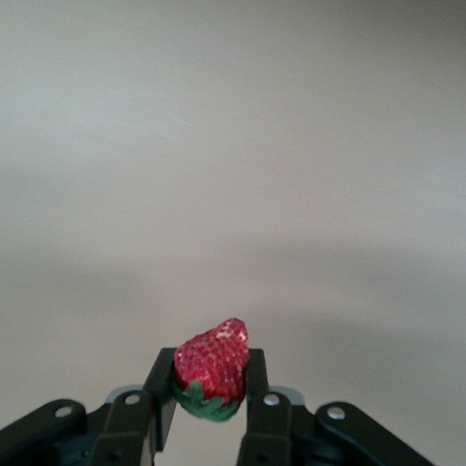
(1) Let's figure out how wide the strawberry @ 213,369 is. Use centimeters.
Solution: 2.7 centimetres
